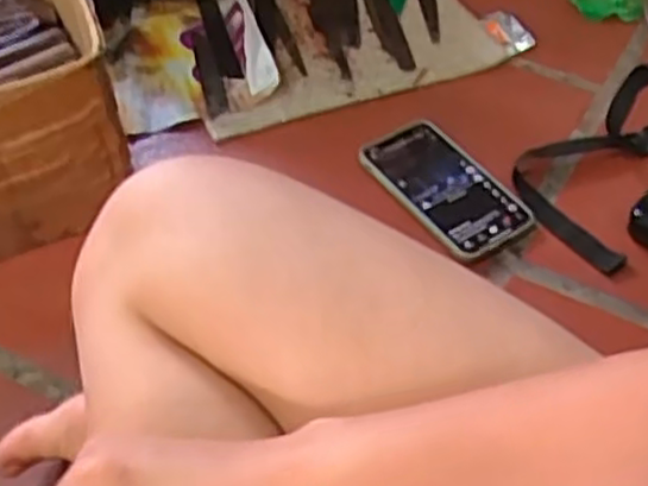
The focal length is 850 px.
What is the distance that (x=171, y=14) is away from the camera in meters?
0.93

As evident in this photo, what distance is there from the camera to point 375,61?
88.1 centimetres

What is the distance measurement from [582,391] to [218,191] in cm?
20.9

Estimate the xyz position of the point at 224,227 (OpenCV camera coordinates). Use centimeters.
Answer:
(-4.9, -0.8, 43.6)

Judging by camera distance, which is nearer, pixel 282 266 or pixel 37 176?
pixel 282 266

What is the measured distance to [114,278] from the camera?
44.7 cm

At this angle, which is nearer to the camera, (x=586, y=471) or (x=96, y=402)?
(x=586, y=471)

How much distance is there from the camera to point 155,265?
0.44 m

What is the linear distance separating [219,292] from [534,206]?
36.8cm

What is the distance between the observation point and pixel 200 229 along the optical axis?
43.6cm

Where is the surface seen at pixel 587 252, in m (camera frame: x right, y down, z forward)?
(0.216, 0.009, 0.681)

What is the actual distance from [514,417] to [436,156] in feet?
1.39

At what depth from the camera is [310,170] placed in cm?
79.0

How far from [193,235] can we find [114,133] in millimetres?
276

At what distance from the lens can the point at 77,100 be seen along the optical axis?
649 mm

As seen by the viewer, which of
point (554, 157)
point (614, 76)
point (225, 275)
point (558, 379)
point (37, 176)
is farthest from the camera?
point (614, 76)

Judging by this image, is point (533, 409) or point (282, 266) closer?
point (533, 409)

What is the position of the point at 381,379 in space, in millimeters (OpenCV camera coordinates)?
(27, 63, 402)

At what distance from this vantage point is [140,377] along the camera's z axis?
1.398 ft

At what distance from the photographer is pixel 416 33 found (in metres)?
0.88

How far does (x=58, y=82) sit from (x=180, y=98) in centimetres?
21.9

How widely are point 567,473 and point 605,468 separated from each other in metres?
0.02

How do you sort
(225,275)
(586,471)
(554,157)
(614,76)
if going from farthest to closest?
(614,76)
(554,157)
(225,275)
(586,471)
